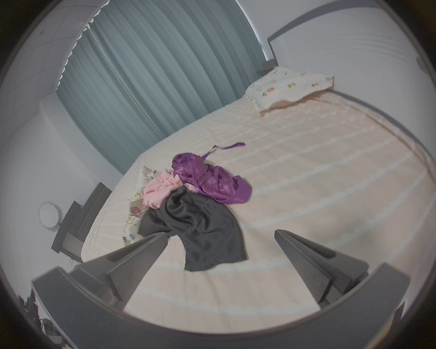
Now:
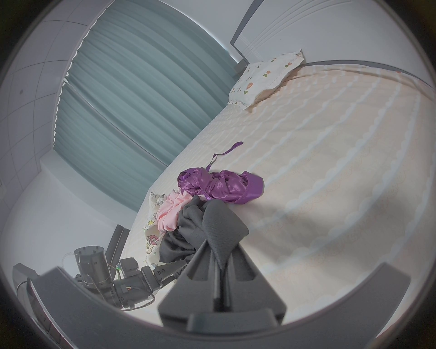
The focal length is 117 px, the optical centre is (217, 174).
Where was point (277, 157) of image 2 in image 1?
[271, 173]
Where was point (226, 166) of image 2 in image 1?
[222, 162]
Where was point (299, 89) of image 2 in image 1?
[316, 113]
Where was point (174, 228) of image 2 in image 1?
[158, 206]
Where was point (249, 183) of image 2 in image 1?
[239, 188]
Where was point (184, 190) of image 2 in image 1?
[177, 174]
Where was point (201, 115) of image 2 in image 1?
[213, 98]
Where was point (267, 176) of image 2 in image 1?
[257, 187]
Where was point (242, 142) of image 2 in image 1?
[244, 144]
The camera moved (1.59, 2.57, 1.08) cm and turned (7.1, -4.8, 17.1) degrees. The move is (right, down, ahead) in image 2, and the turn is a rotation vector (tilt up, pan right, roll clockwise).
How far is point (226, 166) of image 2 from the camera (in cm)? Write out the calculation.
Match in image 1: (222, 162)
Lens distortion: small
Without the rotation = (222, 162) rotated by (-7.1, 4.8, -17.1) degrees = (230, 174)
Shift in y = 174 − 166 = 8 px, too small to triangulate
Estimated depth ≈ 39.8 cm
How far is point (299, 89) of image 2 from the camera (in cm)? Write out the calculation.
Match in image 1: (316, 113)
Lens distortion: too large to triangulate
Estimated depth ≈ 34.1 cm
